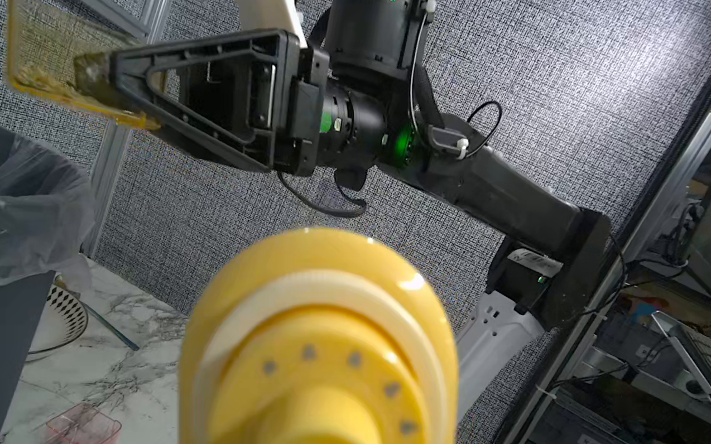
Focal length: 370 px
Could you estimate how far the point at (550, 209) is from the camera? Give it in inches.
17.4in
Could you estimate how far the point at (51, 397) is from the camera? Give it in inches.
15.2in
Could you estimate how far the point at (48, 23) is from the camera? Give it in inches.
5.8in
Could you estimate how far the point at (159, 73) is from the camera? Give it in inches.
6.8in
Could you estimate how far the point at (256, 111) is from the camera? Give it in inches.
8.2in
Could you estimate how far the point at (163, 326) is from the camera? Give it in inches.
24.9in
